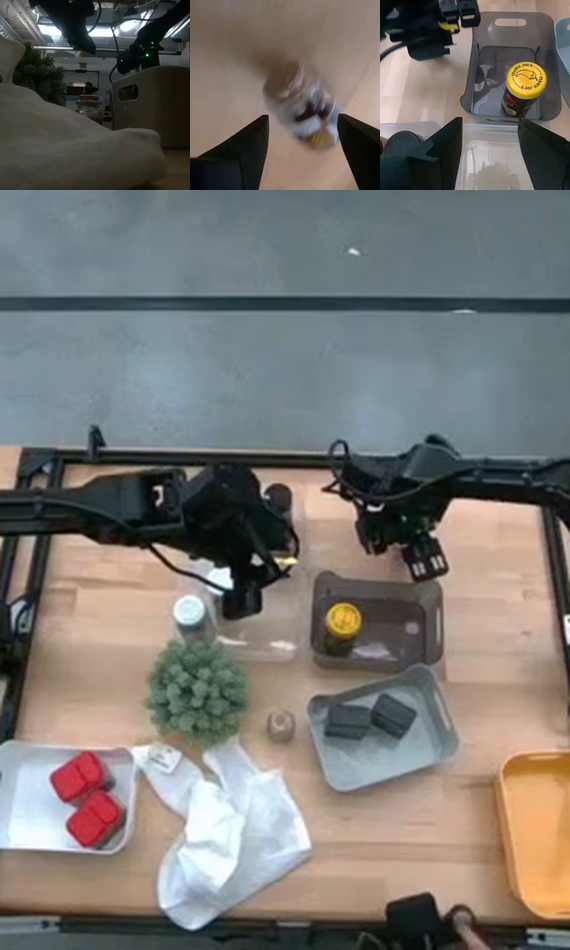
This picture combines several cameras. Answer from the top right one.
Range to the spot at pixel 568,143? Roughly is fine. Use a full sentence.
The estimated depth of the spot at pixel 568,143 from the camera is 7 centimeters.
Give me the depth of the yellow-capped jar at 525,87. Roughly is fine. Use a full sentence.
The yellow-capped jar at 525,87 appears at a camera distance of 21 centimeters.
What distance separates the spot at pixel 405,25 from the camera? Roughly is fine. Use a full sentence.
The range from the camera to the spot at pixel 405,25 is 21 centimeters.
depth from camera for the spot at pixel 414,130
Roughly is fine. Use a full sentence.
In camera coordinates, the spot at pixel 414,130 has a depth of 31 centimeters.
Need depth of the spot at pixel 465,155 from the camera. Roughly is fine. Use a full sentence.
Seen from the camera, the spot at pixel 465,155 lies at a depth of 29 centimeters.
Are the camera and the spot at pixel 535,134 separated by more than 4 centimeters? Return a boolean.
true
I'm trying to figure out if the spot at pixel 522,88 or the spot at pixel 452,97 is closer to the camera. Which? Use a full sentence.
Looking at the spot at pixel 522,88 and the spot at pixel 452,97, the camera sits closer to the spot at pixel 522,88.
